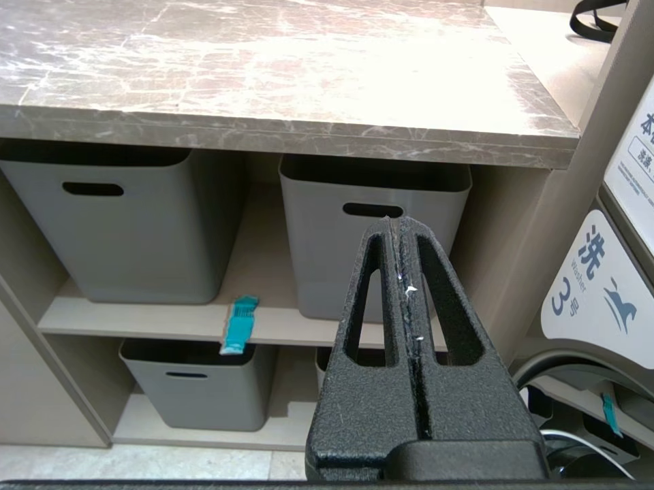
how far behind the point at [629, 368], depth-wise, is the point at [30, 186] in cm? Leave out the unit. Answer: 31.8
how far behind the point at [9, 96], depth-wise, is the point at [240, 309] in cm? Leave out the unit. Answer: 34.2
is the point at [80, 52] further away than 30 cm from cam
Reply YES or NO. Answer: YES.
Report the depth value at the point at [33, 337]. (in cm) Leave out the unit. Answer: 76.9
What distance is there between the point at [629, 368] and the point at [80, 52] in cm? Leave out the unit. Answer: 65.3
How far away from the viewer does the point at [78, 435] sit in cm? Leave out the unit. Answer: 100.3
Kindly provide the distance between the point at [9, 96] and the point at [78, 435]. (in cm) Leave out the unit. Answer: 82.8
